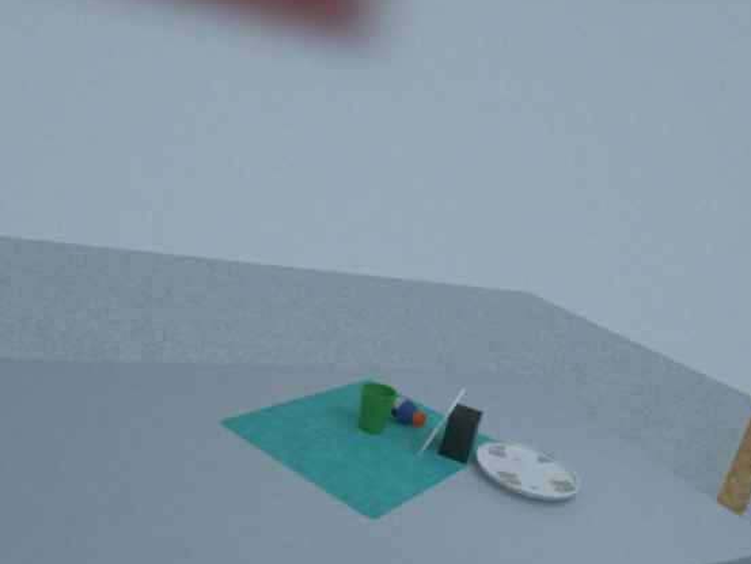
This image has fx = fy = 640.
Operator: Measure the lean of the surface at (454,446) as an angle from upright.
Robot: 0 deg
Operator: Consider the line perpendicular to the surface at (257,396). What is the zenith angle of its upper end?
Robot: 0 deg
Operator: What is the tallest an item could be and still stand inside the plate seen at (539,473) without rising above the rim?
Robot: 16 mm
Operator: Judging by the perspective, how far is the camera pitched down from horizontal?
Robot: 12 deg
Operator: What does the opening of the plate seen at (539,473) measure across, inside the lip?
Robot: 175 mm
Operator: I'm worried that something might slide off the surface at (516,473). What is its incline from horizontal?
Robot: 0 deg
